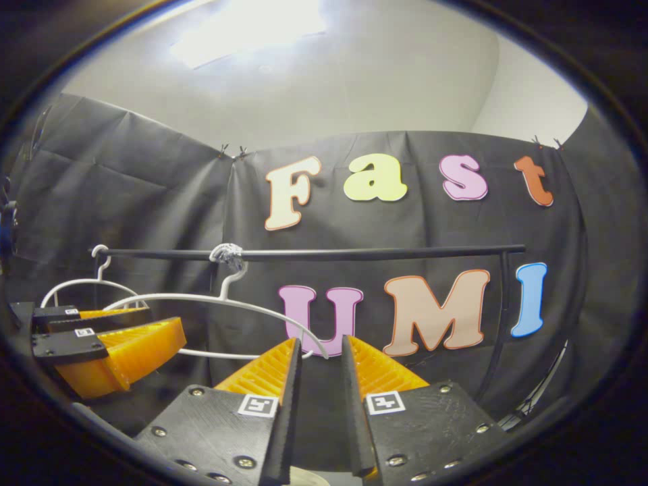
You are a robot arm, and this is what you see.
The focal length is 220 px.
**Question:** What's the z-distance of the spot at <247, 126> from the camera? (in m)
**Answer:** 1.097 m

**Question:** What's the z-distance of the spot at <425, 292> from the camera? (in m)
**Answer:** 0.576 m

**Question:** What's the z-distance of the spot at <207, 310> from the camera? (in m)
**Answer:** 0.744 m

